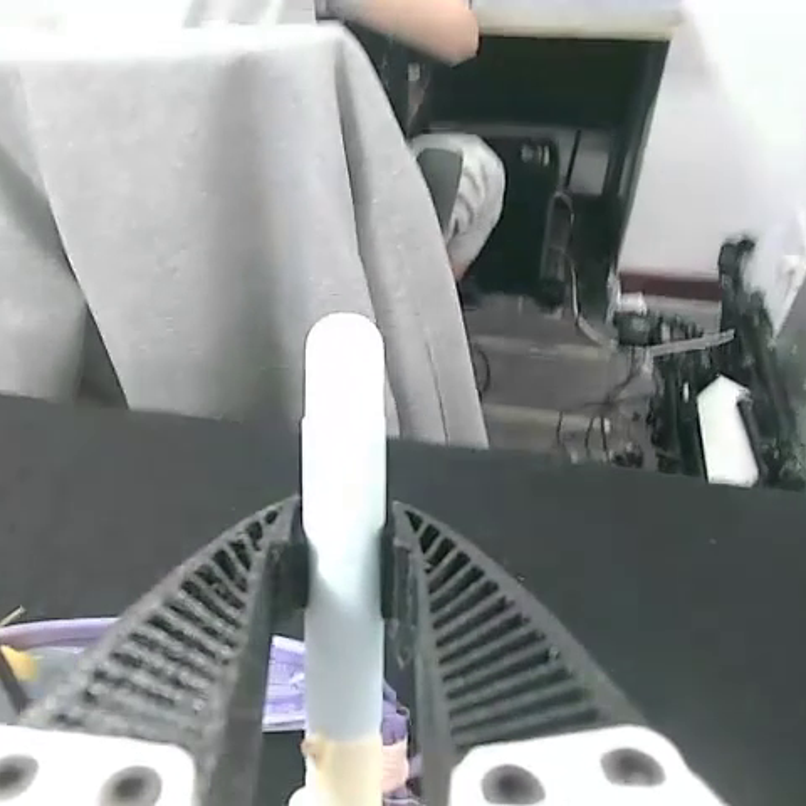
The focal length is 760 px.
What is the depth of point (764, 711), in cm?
39.5
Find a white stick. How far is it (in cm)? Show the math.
Pixel: (345, 420)
Opposite edges: (310, 559), (380, 559)
Size in the image = 380 − 310 = 70 px
Actual size ≈ 1.2 cm
Depth = focal length × actual size / size in the image = 760 × 1.2 / 70 = 13.0 cm
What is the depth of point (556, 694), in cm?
8.7
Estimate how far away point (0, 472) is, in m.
0.550
